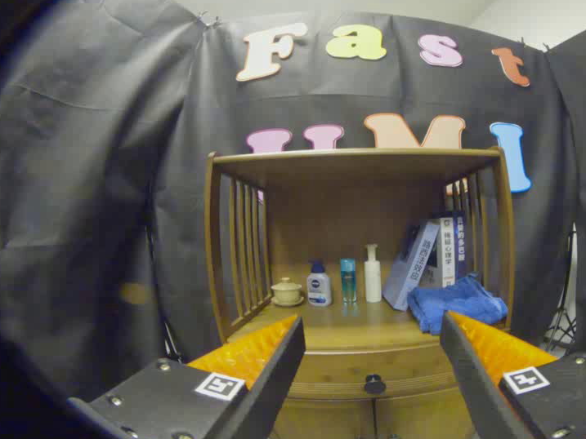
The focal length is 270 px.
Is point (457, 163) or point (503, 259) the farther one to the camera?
point (457, 163)

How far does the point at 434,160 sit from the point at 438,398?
21.87 inches

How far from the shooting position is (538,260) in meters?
0.674

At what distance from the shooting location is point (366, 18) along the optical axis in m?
0.821

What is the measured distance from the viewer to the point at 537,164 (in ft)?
2.231

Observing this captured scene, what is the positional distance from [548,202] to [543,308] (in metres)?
0.532

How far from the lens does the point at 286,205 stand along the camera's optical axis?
80.5 cm

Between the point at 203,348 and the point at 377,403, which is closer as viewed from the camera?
the point at 377,403

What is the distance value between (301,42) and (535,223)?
4.055 feet

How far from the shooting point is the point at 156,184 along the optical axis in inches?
31.69

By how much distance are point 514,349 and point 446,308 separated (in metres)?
0.398

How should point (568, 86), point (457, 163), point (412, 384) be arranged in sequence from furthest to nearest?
point (568, 86) > point (457, 163) > point (412, 384)

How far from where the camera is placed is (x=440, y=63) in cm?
76.9

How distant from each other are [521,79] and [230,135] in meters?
1.272

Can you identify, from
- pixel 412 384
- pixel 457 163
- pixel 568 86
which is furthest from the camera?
pixel 568 86

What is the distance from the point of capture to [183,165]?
0.835 m

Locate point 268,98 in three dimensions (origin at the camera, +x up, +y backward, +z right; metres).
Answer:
(0.481, -0.858, -0.114)

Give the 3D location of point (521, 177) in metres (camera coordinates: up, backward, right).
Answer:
(0.182, -0.692, 0.807)

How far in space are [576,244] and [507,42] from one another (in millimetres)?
1238

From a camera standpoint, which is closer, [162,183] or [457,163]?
[457,163]

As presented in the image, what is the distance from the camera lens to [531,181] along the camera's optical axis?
68.7 cm

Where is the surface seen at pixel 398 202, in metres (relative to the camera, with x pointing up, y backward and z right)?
(0.057, -0.740, 0.307)

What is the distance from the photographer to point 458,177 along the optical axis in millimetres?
577
